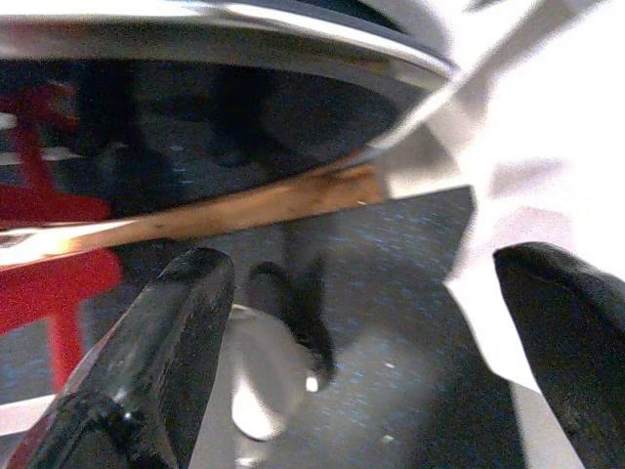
The camera is separated from point column 396, row 293 by 602 mm.
Of point column 450, row 150 and point column 194, row 304, nearest the camera position is point column 194, row 304.
The camera is separated from point column 197, row 420 by 75 mm.
Point column 347, row 390 and point column 559, row 340 differ in depth, and the closer of them is point column 559, row 340.
The depth of point column 522, row 248 is 91 mm.
